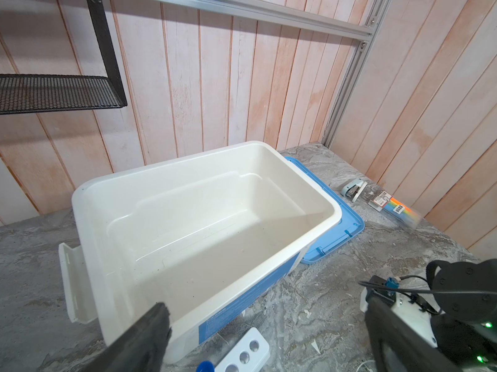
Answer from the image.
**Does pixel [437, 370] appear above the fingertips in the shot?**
Nope.

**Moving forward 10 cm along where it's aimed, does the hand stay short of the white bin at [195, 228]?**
Yep.

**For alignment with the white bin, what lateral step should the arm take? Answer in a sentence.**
The TCP must translate sideways to align with the white bin, by 14.9 cm to the left.

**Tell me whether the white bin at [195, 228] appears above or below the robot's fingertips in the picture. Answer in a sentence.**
In the picture, the white bin at [195, 228] is above the robot's fingertips.

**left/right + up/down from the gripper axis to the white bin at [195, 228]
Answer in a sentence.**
The in-plane displacement from the gripper axis to the white bin at [195, 228] amounts to 14.9 cm to the left and 18.0 cm down.

